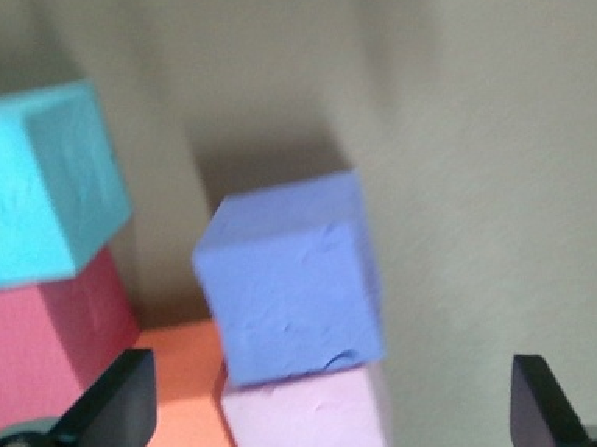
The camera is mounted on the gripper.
Give a pixel on a purple block, and its distance along the optical axis in cm.

(289, 276), 23 centimetres

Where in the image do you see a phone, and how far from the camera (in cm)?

phone not visible

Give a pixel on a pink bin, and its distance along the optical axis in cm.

not visible

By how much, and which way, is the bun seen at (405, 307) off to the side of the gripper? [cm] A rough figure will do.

not in the image

